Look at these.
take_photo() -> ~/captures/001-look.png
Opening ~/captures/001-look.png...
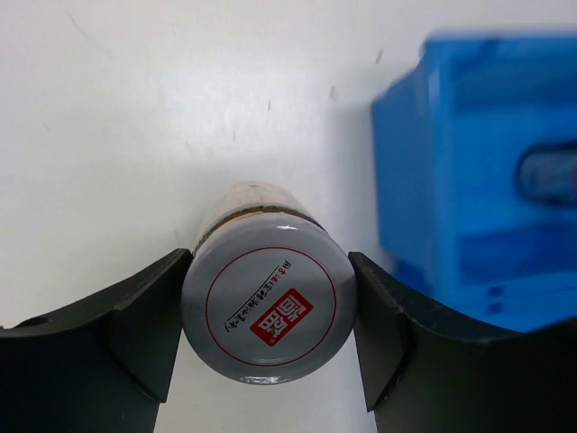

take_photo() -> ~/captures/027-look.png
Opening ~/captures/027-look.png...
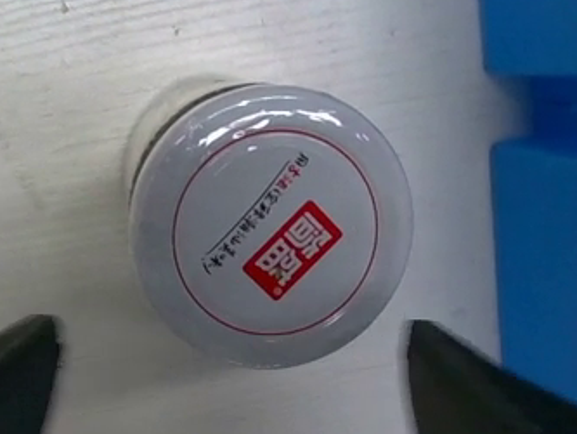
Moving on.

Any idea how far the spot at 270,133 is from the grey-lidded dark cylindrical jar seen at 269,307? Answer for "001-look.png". 197 millimetres.
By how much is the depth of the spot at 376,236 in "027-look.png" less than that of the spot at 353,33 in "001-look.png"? 140 millimetres.
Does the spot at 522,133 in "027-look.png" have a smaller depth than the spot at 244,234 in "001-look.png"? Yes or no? No.
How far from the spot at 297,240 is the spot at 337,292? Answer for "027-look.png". 15 millimetres.
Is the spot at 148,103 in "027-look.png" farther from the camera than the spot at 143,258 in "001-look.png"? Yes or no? No.
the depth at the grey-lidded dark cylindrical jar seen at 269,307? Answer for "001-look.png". 118 millimetres.
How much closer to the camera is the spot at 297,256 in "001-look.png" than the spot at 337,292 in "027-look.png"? 33 millimetres.
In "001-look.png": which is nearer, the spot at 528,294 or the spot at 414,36 The spot at 528,294.
